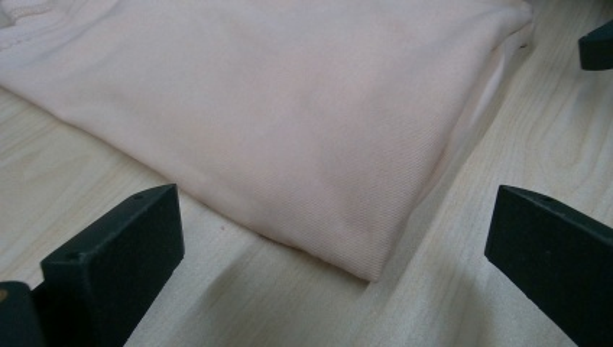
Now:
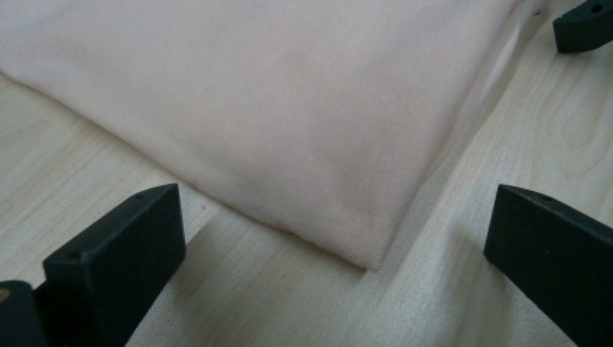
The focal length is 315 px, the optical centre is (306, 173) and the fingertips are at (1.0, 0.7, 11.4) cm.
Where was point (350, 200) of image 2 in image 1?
[351, 218]
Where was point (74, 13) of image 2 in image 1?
[114, 63]
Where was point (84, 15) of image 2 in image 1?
[122, 63]
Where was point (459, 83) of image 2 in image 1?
[449, 112]
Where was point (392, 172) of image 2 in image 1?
[388, 194]
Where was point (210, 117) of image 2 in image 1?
[228, 148]
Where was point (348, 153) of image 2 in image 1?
[349, 178]
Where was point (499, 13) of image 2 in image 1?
[482, 51]
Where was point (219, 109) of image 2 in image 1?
[236, 141]
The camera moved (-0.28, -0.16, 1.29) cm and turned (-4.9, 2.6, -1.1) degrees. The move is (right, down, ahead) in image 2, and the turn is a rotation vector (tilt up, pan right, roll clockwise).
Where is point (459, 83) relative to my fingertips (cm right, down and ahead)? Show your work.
In image 1: (449, 112)
Lens distortion: small
Without the rotation = (449, 112) rotated by (4.9, -2.6, 1.1) degrees = (436, 88)
Shift in x = 436 - 459 = -23 px
Pixels from centre = 436 - 306 = 130 px
Depth = (focal length × move right - pixels from centre × move ahead) / shift = (315 × (-0.28) - 130 × 1.29) / (-23) = (-88.2 - 167.7) / (-23) = -255.9 / (-23) = 11.1 cm
Right of the camera = (x - centre x) × depth / focal length = (459 - 306) × 11.1 / 315 = 5.4 cm
Down from the camera = (y - centre y) × depth / focal length = (83 - 173) × 11.1 / 315 = -3.2 cm
Offset = (right, down, depth) - fingertips = (5.4, -3.2, 11.1) - (1.0, 0.7, 11.4) = (4.4, -3.9, -0.3) cm
Between the fingers? no
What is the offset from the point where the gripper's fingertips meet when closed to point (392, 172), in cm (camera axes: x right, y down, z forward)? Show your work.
In image 1: (388, 194)
Lens distortion: small
Without the rotation = (388, 194) rotated by (4.9, -2.6, 1.1) degrees = (373, 168)
Shift in x = 373 - 392 = -19 px
Pixels from centre = 373 - 306 = 67 px
Depth = (focal length × move right - pixels from centre × move ahead) / shift = (315 × (-0.28) - 67 × 1.29) / (-19) = (-88.2 - 86.43) / (-19) = -174.63 / (-19) = 9.2 cm
Right of the camera = (x - centre x) × depth / focal length = (392 - 306) × 9.2 / 315 = 2.5 cm
Down from the camera = (y - centre y) × depth / focal length = (172 - 173) × 9.2 / 315 = 0.0 cm
Offset = (right, down, depth) - fingertips = (2.5, 0.0, 9.2) - (1.0, 0.7, 11.4) = (1.5, -0.7, -2.2) cm
Between the fingers? maybe
